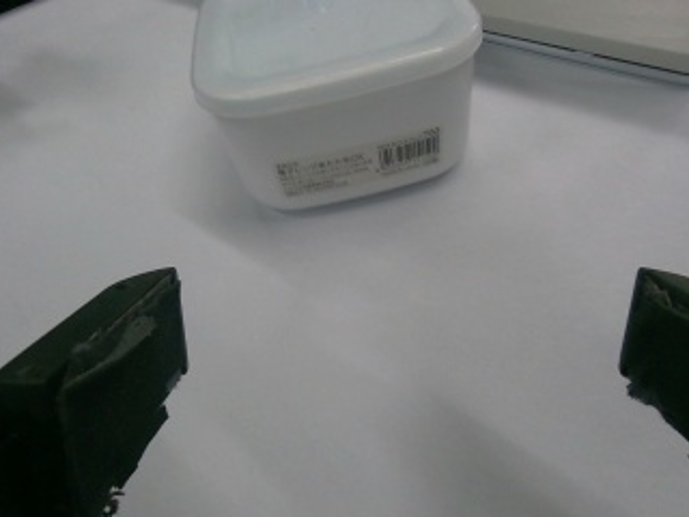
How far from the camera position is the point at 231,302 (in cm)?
19.1

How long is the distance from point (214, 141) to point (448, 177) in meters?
0.137

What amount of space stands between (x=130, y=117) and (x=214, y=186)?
0.107m

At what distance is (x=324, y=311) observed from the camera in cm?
18.0

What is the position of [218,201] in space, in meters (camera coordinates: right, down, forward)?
(-0.062, -0.028, 0.234)

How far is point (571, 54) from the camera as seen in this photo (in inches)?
9.92

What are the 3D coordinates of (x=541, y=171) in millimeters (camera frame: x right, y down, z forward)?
(89, -39, 207)

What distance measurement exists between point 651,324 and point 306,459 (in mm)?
106

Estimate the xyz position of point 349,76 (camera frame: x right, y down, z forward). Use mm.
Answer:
(2, -63, 161)

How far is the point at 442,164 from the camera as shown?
199 mm

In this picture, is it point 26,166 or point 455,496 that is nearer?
point 455,496

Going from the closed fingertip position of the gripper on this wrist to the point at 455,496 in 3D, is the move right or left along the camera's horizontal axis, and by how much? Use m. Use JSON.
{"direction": "right", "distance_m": 0.019}

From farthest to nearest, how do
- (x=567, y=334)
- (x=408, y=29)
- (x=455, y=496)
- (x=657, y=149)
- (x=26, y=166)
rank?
(x=26, y=166) > (x=657, y=149) > (x=408, y=29) > (x=567, y=334) > (x=455, y=496)

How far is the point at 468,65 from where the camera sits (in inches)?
6.71

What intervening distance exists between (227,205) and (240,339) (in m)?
0.078

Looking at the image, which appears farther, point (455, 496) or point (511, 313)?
point (511, 313)

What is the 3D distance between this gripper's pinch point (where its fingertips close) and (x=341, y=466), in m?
0.066

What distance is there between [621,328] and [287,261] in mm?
128

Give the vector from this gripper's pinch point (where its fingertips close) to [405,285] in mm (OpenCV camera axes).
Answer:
(11, 4, 69)

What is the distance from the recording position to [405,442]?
144 mm

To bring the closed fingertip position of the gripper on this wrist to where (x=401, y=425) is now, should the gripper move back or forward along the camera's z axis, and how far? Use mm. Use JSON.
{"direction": "forward", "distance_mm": 35}

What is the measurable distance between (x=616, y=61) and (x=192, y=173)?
9.11 inches

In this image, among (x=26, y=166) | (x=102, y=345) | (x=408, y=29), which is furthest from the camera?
(x=26, y=166)

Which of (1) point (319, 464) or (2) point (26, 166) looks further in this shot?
(2) point (26, 166)

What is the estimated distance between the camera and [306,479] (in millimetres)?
142

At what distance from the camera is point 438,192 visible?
21.0 centimetres

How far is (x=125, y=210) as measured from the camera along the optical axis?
9.52 inches
